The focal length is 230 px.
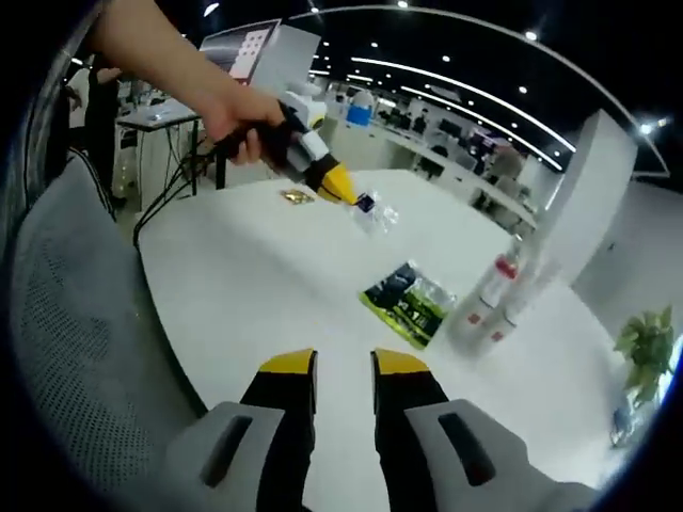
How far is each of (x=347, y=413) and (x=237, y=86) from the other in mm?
374

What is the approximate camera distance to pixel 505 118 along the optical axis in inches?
145.52

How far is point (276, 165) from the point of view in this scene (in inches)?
10.24

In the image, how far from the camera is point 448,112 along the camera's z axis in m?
4.31

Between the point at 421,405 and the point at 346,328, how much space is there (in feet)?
0.69

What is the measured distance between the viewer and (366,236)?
17.75 inches

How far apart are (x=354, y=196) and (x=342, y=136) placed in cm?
307.1

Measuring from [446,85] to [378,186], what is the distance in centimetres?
551.5

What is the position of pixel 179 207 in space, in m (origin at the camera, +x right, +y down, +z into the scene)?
(-0.316, -0.087, 0.345)

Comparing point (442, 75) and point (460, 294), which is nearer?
point (460, 294)

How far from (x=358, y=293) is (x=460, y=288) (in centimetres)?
22.5

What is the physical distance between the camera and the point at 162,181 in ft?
4.08

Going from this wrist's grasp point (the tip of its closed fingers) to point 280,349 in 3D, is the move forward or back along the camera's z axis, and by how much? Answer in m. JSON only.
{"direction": "forward", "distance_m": 0.091}

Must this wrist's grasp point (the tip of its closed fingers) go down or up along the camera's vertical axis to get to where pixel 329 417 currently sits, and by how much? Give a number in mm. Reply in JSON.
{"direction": "down", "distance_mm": 102}

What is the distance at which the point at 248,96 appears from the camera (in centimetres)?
19.9

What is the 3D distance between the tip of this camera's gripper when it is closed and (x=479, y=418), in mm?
87

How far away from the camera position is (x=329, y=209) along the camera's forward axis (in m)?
0.50

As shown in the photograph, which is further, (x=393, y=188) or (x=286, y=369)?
(x=393, y=188)

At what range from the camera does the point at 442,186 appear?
87.66 inches

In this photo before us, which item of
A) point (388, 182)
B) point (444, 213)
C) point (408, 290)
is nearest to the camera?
point (408, 290)

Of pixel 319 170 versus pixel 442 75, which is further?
pixel 442 75

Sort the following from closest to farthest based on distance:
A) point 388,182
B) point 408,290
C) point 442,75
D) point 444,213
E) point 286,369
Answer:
point 286,369 → point 408,290 → point 444,213 → point 388,182 → point 442,75

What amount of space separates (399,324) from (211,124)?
13.67 inches

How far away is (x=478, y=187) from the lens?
2.04 metres

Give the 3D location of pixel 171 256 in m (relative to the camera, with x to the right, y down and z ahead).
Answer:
(-0.249, 0.006, 0.257)

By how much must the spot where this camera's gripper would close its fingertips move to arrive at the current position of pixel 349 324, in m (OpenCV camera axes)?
(-0.005, 0.034, 0.144)

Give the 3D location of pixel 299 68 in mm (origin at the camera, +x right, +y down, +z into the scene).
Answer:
(-902, -3708, 3374)
